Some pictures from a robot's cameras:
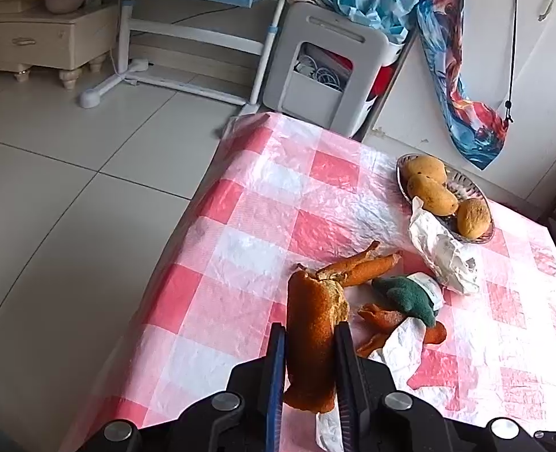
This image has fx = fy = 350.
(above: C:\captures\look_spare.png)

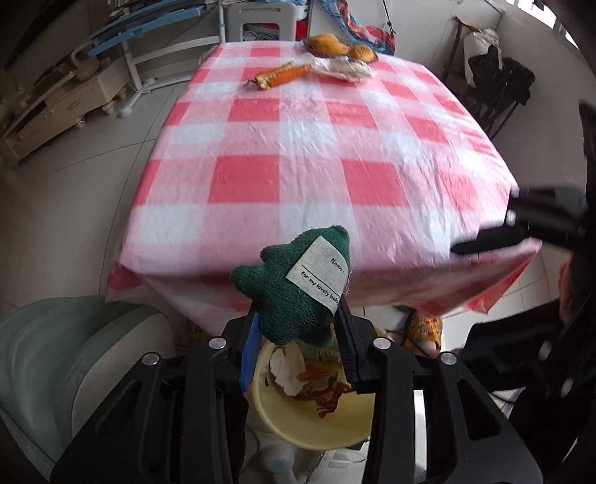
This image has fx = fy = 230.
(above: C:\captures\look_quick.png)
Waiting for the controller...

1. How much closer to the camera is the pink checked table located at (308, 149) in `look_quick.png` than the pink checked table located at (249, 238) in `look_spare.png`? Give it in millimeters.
96 mm.
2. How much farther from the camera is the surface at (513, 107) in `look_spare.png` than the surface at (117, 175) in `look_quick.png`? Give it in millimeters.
346 mm.
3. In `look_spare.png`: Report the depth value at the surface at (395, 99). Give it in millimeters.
1160 mm.
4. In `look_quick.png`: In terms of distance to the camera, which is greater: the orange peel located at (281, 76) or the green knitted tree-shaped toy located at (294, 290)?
The orange peel.
